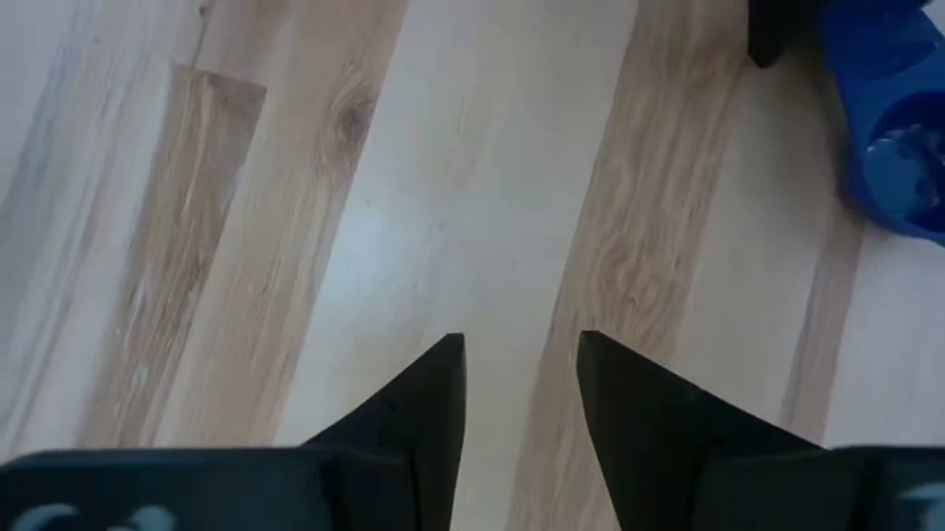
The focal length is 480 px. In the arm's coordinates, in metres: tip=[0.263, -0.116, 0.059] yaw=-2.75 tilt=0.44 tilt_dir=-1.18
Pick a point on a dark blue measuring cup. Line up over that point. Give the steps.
Dark blue measuring cup: at (880, 37)
Where the gripper would land: (504, 338)
Gap right in the image ≈ 0.129 m
Gap up in the image ≈ 0.103 m
Image right, in the arm's axes = (cos(yaw), sin(yaw)) = (cos(-2.75), sin(-2.75)) = (-0.924, -0.382)
Image up, in the arm's axes = (-sin(yaw), cos(yaw)) = (0.382, -0.924)
Move = gap right × image right + gap up × image up = 0.129 × (-0.924, -0.382) + 0.103 × (0.382, -0.924) = (-0.080, -0.144) m
Target = tip + move = (0.263, -0.116) + (-0.080, -0.144) = (0.183, -0.260) m
Length of the move = √((-0.080)² + (-0.144)²) = 0.165 m
Lined up to begin with (within 0.02 m)? 0.165 ≥ 0.02, so no
